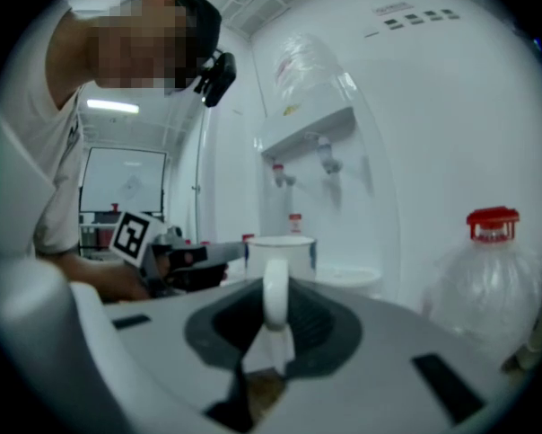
1. Tell me the distance from the viewpoint to the drip tray seen at column 348, row 277.
approximately 18.8 cm
2. Tell me the distance from the viewpoint to the point at column 362, row 292.
approximately 16.7 cm
3. Tell me the distance from the viewpoint to the handle seen at column 274, row 295.
approximately 9.3 cm
4. Tell me the distance from the viewpoint to the point at column 395, row 259.
approximately 14.7 cm
5. Tell me the distance from the viewpoint to the point at column 299, row 105.
approximately 24.5 cm
